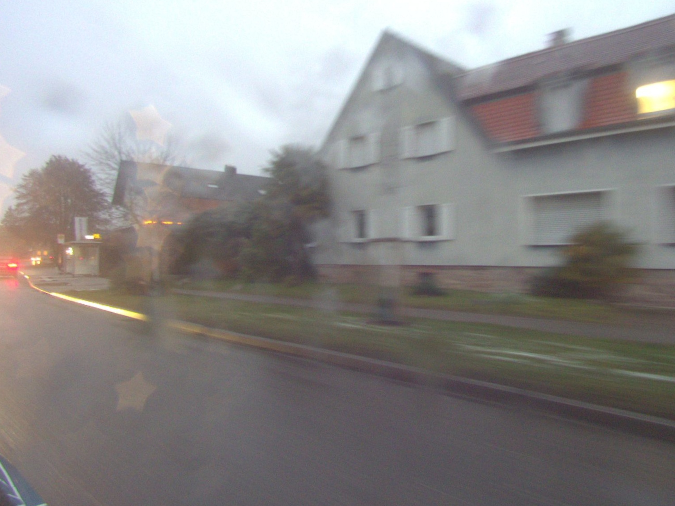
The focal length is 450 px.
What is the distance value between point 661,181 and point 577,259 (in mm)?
2682

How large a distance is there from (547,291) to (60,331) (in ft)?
39.3

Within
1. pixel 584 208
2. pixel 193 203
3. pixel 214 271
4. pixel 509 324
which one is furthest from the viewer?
pixel 193 203

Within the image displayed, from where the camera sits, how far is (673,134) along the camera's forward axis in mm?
10687

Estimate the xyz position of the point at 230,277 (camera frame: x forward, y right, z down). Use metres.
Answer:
(23.30, -5.54, 1.22)

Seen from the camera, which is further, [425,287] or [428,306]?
[425,287]

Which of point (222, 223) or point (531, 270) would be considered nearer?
point (531, 270)

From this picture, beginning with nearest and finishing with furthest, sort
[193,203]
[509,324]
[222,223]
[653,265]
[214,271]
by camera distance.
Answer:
[509,324] < [653,265] < [222,223] < [214,271] < [193,203]

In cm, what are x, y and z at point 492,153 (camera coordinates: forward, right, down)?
(1370, 485, -302)

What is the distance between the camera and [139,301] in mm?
14314

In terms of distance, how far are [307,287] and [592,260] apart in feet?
32.3

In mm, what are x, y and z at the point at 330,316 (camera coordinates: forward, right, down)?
(9944, -145, 1374)

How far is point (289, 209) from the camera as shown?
17.3 meters

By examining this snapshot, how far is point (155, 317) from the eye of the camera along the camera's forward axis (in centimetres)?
1104

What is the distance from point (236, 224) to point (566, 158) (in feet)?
49.8

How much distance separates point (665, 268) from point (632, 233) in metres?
1.12

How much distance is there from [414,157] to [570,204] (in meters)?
5.38

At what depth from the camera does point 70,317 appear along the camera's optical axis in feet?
39.5

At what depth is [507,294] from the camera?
11453mm

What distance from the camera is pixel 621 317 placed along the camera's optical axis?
10.1 metres

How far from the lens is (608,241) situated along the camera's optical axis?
11181 millimetres

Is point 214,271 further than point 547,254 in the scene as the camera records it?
Yes

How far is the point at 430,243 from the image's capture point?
15.2 m
